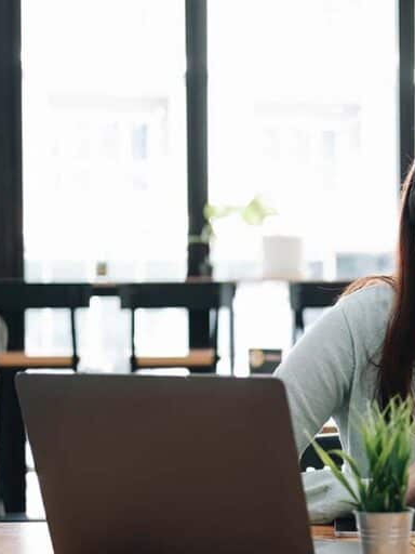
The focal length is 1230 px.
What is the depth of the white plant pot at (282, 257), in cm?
552.0
